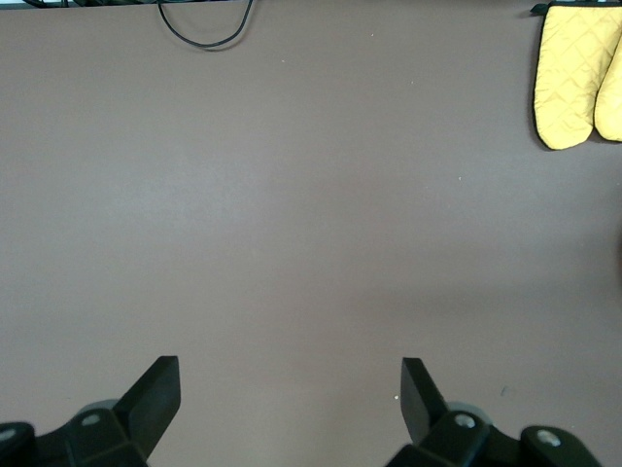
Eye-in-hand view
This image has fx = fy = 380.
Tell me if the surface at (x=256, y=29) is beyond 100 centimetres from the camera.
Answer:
No.
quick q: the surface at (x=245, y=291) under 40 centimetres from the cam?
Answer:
No.
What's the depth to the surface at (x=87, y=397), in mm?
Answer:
659 millimetres.
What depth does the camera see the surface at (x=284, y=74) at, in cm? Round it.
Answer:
63 centimetres.
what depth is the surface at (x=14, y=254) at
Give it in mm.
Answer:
647 millimetres.
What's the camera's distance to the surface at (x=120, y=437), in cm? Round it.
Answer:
10 centimetres.
